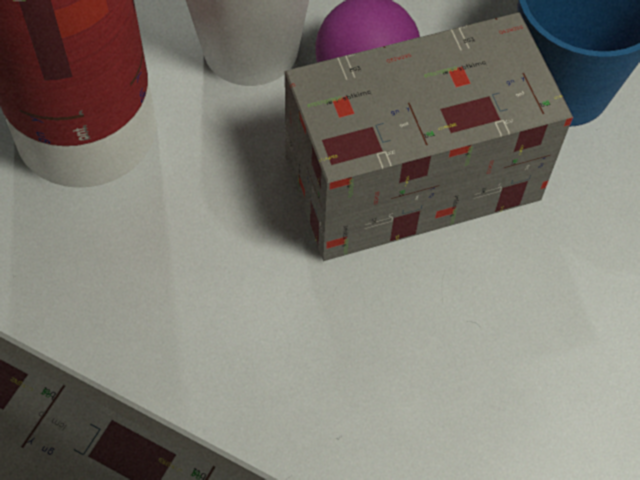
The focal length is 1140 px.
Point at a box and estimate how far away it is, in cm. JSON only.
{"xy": [422, 134], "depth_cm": 52.6}
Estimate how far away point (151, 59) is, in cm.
64.1
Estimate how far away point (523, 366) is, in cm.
55.8
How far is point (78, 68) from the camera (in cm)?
51.5
